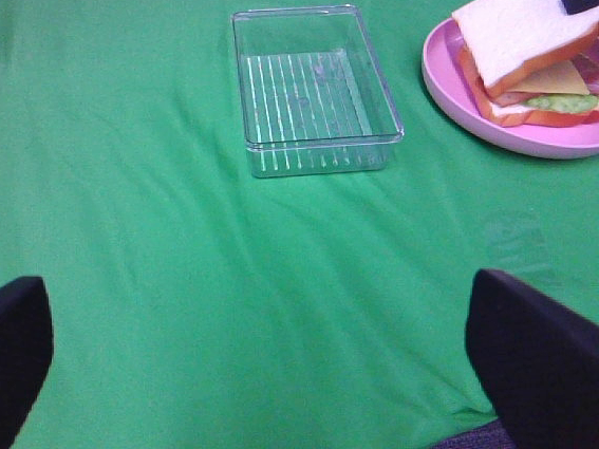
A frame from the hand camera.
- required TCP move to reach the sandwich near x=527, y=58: Right by 23.9 cm, up by 0.2 cm and forward by 35.7 cm
